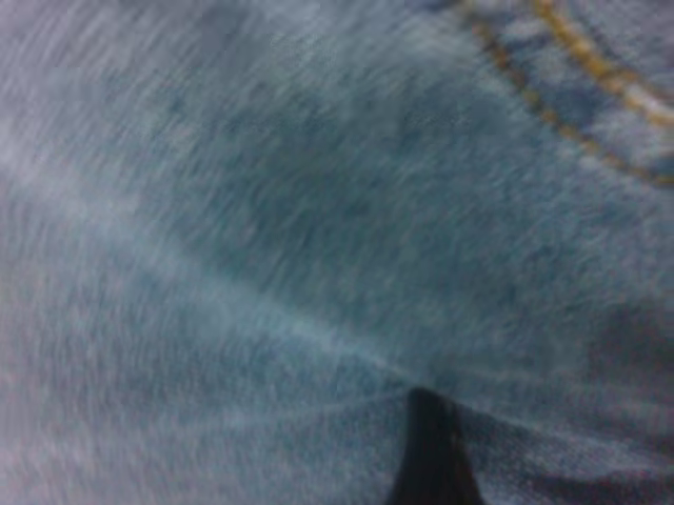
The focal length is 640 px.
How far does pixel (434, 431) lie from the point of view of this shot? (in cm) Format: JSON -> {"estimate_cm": 10.3}
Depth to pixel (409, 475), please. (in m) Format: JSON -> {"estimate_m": 0.092}
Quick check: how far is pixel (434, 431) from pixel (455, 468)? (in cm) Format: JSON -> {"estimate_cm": 1.1}
